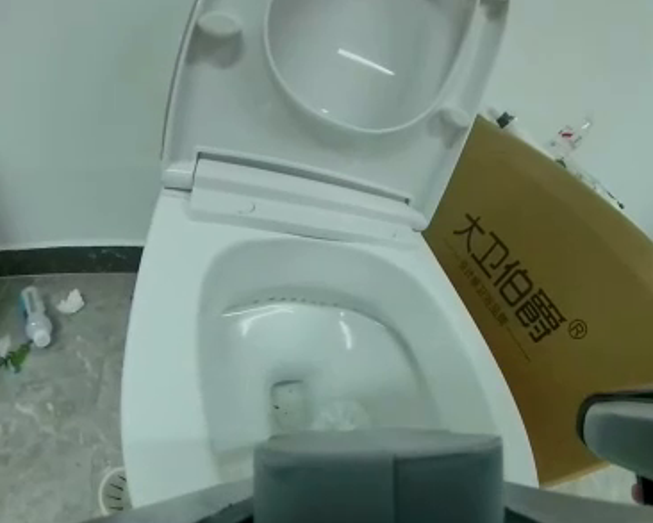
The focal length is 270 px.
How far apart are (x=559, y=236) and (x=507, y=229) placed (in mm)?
115

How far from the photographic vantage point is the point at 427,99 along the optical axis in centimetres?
34.1

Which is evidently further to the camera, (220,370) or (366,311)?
(366,311)

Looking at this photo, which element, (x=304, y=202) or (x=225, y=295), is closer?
(x=225, y=295)

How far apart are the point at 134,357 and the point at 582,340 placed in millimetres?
590

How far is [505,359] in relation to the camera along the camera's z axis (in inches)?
17.81

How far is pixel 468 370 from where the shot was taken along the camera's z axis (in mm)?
241

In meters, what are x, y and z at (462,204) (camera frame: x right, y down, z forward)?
(0.330, -0.154, 0.633)

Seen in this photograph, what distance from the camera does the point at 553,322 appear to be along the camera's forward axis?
381 mm

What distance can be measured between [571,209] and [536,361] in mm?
292

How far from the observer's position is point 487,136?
58.8 cm

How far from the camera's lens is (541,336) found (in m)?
0.397

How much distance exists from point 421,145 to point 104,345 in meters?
0.775

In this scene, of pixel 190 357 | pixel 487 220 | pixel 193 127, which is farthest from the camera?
pixel 487 220

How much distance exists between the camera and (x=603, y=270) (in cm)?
31.8

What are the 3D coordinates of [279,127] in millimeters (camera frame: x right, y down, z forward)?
(-56, -160, 321)

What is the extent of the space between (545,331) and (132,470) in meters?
0.590

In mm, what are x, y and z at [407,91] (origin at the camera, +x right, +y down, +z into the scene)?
(107, -246, 363)

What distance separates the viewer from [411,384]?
1.080 feet

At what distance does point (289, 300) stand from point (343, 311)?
0.086 m

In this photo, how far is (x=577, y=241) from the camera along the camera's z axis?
14.55 inches

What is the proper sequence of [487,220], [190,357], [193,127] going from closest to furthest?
[190,357]
[193,127]
[487,220]
